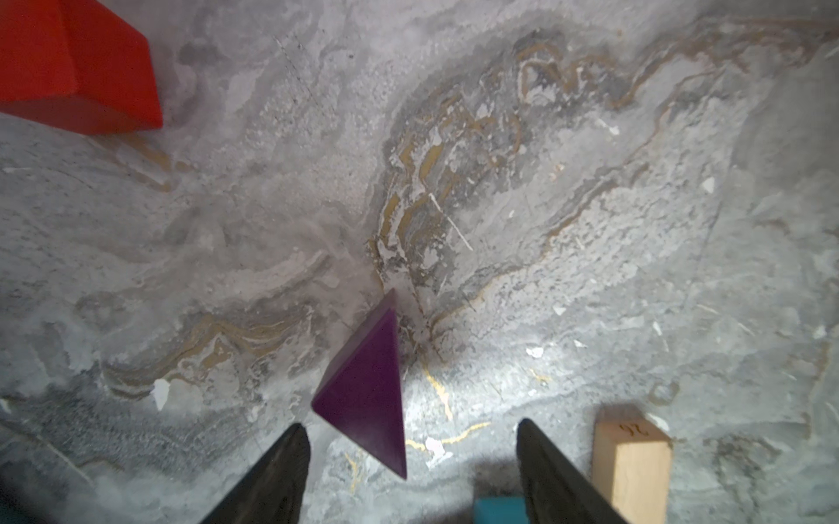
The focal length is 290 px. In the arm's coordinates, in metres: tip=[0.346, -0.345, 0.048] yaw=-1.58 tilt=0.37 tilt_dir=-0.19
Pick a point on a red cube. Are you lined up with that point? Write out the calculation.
Red cube: at (77, 75)
Where the gripper would land: (408, 390)
Error right in the image ~ -0.090 m
Error up in the image ~ 0.101 m
Image right, in the arm's axes = (cos(yaw), sin(yaw)) = (cos(-1.58), sin(-1.58)) = (-0.009, -1.000)
Image up, in the arm's axes = (-sin(yaw), cos(yaw)) = (1.000, -0.009)
Move = error right * image right + error up * image up = -0.090 * (-0.009, -1.000) + 0.101 * (1.000, -0.009) = (0.102, 0.089) m
New position = tip + move = (0.346, -0.345) + (0.102, 0.089) = (0.448, -0.256) m
Distance to move = sqrt(0.102**2 + 0.089**2) = 0.135 m
Lined up (within 0.02 m)? 0.135 >= 0.02, so no
